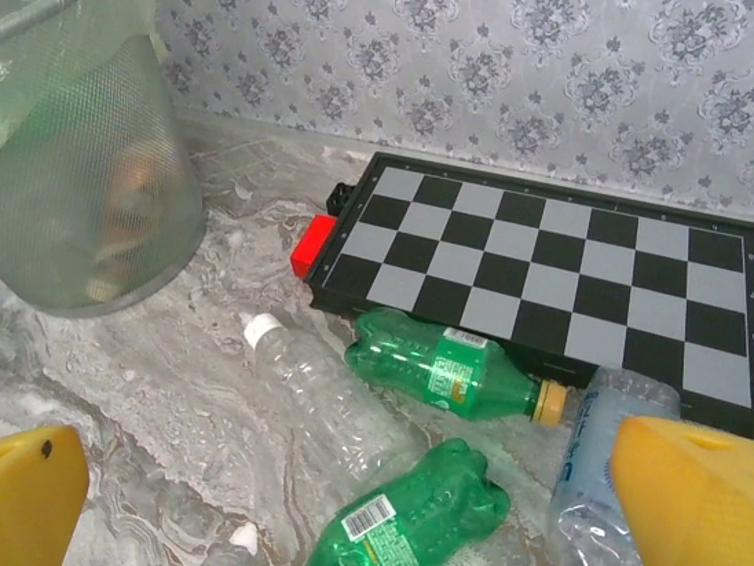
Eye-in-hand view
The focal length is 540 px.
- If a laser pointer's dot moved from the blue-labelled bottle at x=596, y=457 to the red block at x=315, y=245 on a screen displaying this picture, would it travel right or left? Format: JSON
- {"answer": "left"}
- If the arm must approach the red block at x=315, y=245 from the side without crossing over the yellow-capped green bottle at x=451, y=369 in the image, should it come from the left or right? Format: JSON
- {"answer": "left"}
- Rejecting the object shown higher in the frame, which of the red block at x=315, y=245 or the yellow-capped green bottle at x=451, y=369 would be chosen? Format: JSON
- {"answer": "the yellow-capped green bottle"}
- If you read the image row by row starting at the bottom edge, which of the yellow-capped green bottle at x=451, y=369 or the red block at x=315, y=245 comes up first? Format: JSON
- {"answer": "the yellow-capped green bottle"}
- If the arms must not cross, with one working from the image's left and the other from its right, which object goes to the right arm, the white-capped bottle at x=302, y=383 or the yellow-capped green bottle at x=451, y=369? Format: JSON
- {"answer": "the yellow-capped green bottle"}
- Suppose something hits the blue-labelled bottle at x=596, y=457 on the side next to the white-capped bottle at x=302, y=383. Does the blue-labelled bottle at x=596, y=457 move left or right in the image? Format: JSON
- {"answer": "right"}
